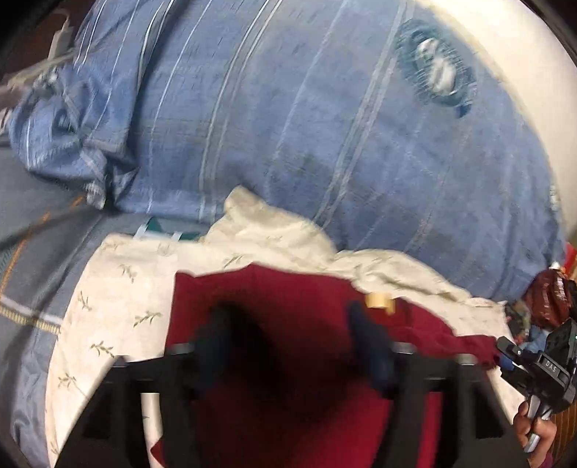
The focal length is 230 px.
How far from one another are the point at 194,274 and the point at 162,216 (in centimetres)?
9.0

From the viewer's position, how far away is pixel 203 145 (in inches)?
7.64

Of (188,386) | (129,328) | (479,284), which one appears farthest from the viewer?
(479,284)

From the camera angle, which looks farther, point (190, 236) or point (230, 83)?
point (190, 236)

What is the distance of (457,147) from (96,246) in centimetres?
44.2

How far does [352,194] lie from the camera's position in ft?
0.745

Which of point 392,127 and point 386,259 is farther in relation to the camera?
point 386,259

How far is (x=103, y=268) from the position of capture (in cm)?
15.6

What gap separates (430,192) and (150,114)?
0.327 meters

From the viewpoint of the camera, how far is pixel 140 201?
0.705ft

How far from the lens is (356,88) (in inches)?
7.54

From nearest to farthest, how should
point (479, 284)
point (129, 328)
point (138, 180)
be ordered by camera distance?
point (129, 328) < point (138, 180) < point (479, 284)

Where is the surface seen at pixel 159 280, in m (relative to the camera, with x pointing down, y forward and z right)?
(0.038, 0.170, -0.111)

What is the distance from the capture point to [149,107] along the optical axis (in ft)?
0.576

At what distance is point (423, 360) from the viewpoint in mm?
61

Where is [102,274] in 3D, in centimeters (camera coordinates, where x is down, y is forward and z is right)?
(3.4, 14.9, -16.6)

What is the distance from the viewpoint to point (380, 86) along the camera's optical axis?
0.191 meters

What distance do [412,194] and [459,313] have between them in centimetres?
24.3

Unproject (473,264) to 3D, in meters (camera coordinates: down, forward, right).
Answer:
(0.045, 0.277, 0.299)

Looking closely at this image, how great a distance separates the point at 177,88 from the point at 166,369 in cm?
23.5

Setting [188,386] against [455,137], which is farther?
[455,137]

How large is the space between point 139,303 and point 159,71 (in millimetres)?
230

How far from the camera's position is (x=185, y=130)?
0.187 meters
